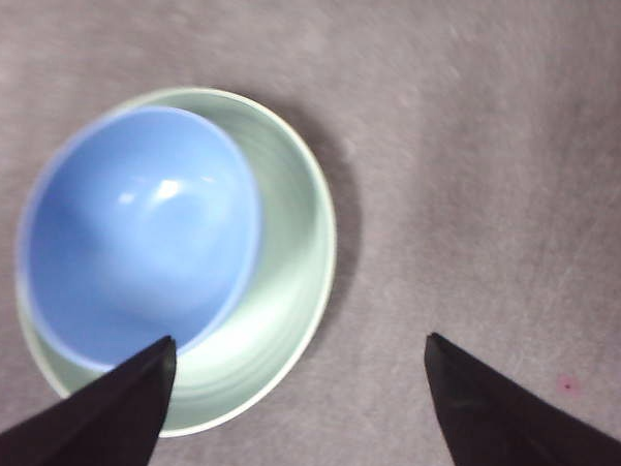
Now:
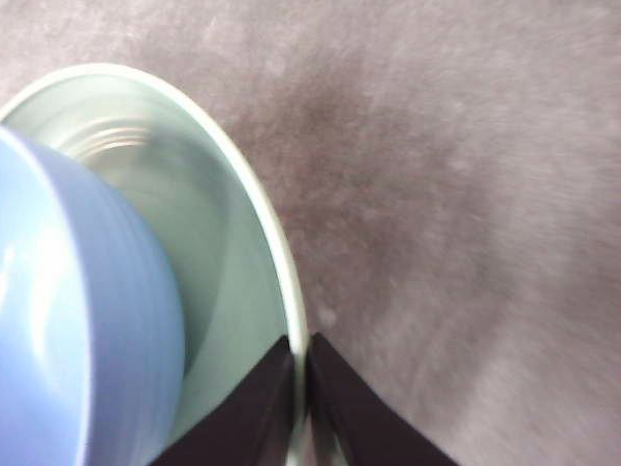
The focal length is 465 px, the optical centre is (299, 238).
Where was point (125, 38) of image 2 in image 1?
out of view
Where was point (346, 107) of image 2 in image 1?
[50, 90]
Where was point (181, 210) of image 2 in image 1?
out of view
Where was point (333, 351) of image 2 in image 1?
on the gripper
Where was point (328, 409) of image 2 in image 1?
on the gripper
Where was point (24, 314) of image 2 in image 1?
out of view
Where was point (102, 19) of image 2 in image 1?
out of view
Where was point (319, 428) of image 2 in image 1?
on the gripper
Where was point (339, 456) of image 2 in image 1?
on the gripper
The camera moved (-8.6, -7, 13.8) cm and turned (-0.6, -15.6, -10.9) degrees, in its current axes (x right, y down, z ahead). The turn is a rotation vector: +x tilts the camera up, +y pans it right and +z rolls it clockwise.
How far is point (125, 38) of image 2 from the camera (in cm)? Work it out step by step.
In image 1: out of view, so can't triangulate
Estimated depth: about 35.1 cm
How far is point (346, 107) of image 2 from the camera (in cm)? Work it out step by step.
In image 1: (50, 90)
Lens distortion: small
Corrected for the turn = (50, 90) rotated by (0.6, 15.6, 10.9) degrees = (223, 69)
Shift in x = 223 - 346 = -123 px
Pixels from centre = 223 - 299 = -76 px
Depth = (focal length * move right - pixels from centre * move ahead) / shift = (465 * (-8.6) - (-76) * 13.8) / (-123) = (-3999 - (-1048.8)) / (-123) = -2950.2 / (-123) = 24.0 cm
